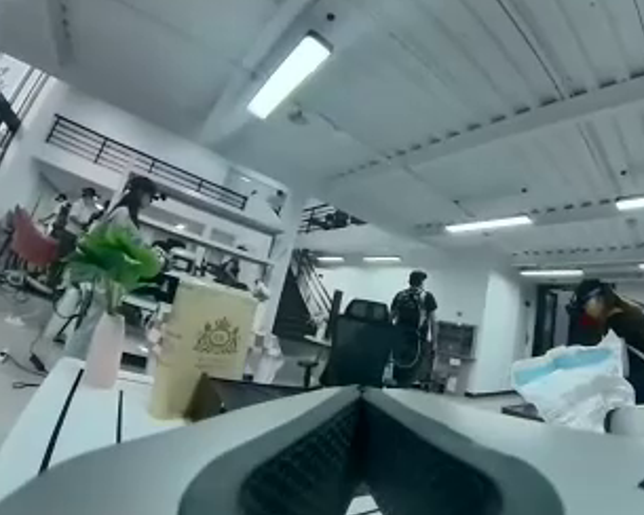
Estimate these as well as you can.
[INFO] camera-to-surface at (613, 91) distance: 1.54 metres.
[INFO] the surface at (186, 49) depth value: 2.50 metres.
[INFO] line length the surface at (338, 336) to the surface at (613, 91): 2.80 metres.
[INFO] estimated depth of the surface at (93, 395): 0.46 metres.
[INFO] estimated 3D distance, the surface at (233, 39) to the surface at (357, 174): 2.29 metres.
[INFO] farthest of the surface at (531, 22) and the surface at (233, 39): The surface at (233, 39).
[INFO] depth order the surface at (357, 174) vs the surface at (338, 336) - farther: The surface at (357, 174).
